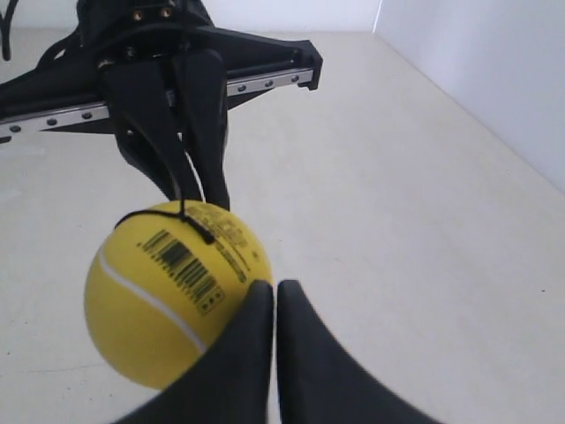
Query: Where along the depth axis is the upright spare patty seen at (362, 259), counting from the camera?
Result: upright spare patty not visible
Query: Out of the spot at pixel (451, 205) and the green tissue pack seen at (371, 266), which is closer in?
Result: no green tissue pack in this image
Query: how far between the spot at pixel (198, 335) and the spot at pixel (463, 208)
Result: 16.6 in
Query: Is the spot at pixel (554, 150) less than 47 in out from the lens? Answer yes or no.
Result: yes
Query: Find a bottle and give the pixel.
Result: bottle not found
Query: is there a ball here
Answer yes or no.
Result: yes
